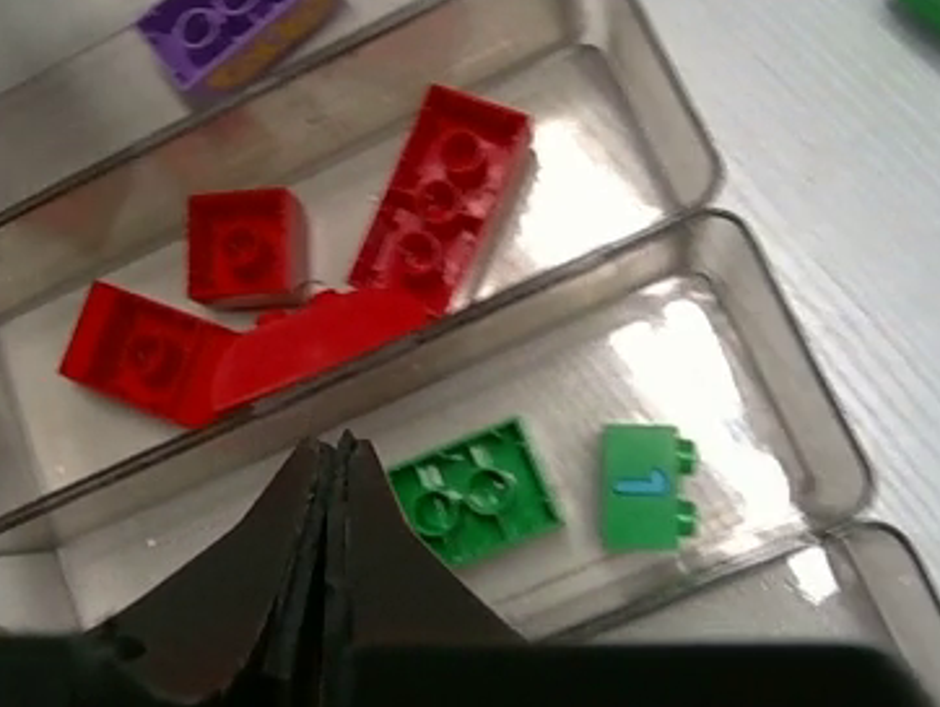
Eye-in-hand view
what side of the gripper is the dark green lego at 647,515 on, horizontally speaking, in this image?
right

Horizontally in the frame, is the hand to the right or left of the green brick at 473,497?
left

Would the gripper fingertips undershoot the dark green lego at 647,515 given a forward move of 0.02 metres?
yep

gripper goes 0.12 metres forward, fingertips short of the green brick at 473,497?
nope

